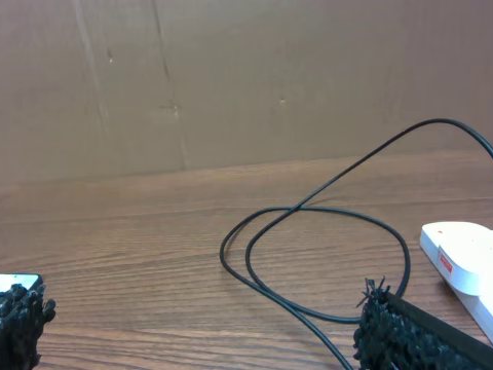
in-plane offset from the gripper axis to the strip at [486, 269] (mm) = 218 to the right, then 96 down
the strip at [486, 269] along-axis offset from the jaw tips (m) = 0.135
